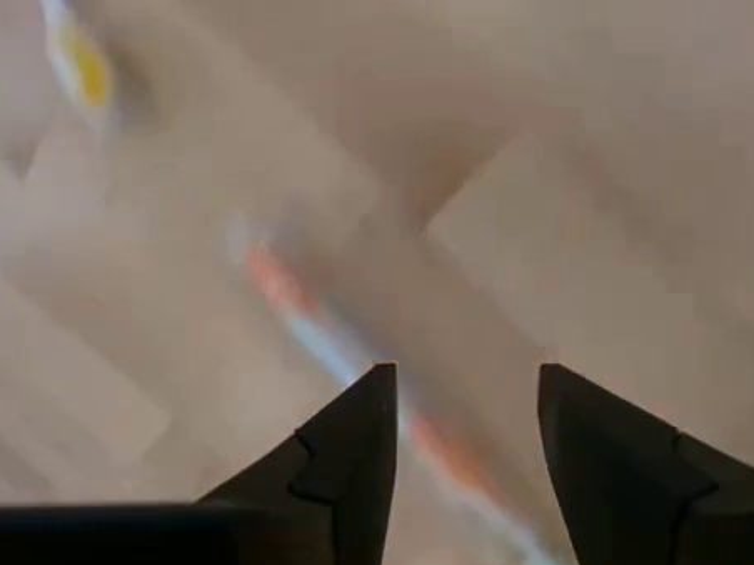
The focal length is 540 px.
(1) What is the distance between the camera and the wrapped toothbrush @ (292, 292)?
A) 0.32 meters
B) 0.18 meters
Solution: B
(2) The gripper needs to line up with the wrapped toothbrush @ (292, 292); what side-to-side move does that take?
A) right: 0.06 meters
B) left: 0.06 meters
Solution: B
